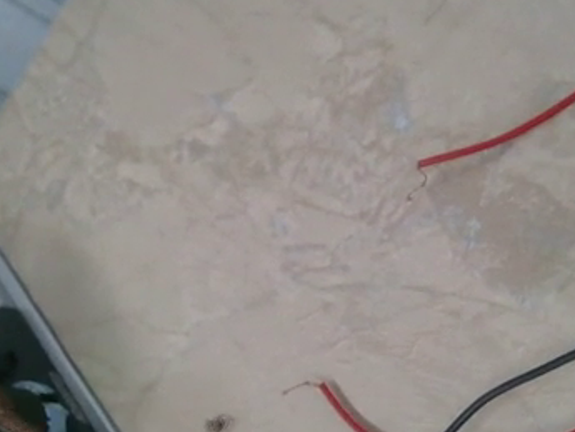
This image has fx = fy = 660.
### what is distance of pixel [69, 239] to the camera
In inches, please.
Roughly 16.8 inches

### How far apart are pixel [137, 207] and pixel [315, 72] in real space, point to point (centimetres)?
Roughly 13.4 centimetres

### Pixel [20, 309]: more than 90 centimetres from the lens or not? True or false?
False

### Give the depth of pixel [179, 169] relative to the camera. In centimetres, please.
Roughly 38.5 centimetres

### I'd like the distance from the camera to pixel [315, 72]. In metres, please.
Roughly 0.344 metres

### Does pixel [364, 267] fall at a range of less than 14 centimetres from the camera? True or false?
False

